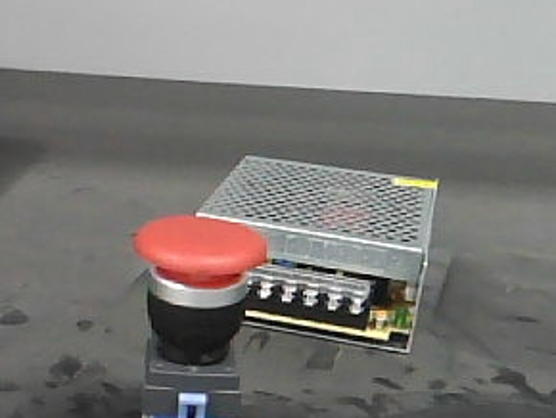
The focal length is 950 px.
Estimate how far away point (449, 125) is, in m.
0.77
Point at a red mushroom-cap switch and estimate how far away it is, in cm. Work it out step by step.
Pixel: (192, 250)
Opposite edges: (134, 243), (265, 261)
Apparent span = √((265 - 134)² + (261 - 243)²) = 132 px
Physical span ≈ 3.8 cm
Distance = focal length × physical span / apparent span = 950 × 3.8 / 132 = 27.3 cm
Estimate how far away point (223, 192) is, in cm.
43.8
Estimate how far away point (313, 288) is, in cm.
38.8
